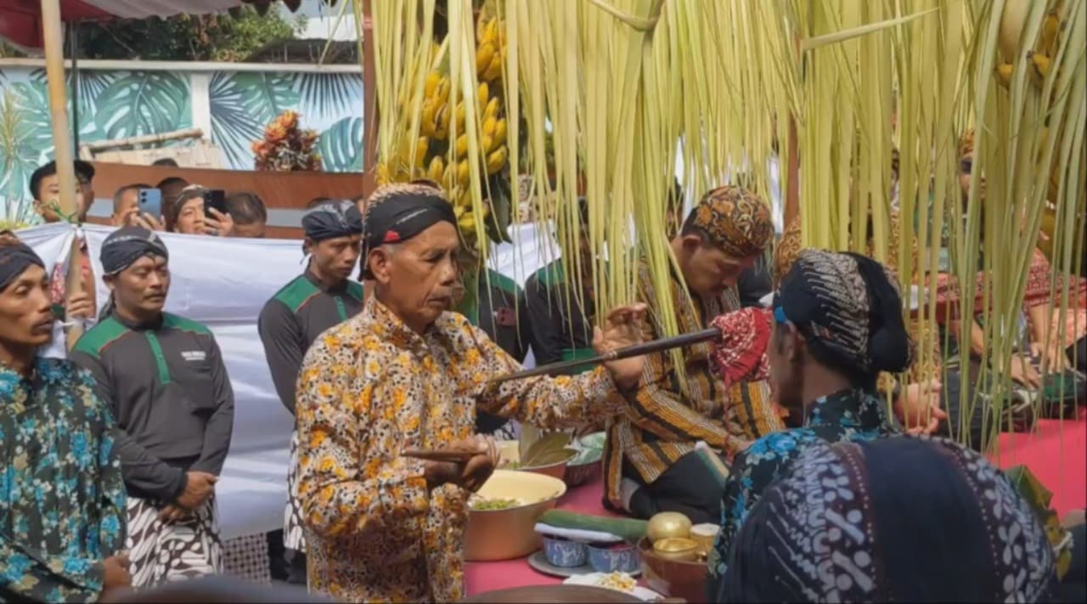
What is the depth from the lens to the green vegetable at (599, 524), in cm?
288.5
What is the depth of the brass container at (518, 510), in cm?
303.7
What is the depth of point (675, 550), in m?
2.49
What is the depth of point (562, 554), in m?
2.91
